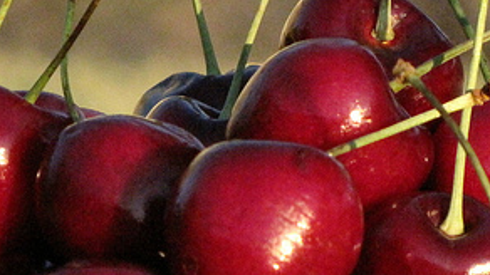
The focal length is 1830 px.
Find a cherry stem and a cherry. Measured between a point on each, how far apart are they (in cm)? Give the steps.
Cherry stem: pixel (475, 64), depth ≈ 22.4 cm
Cherry: pixel (334, 113), depth ≈ 21.4 cm
Gap across the image ≈ 1.9 cm
Depth gap = 22.4 − 21.4 = 1.0 cm
Total distance = √(gap across the image² + depth gap²) = √(1.9² + 1.0²) = 2.1 cm
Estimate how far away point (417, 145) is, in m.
0.219
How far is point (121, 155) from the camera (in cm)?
20.9
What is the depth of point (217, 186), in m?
0.196
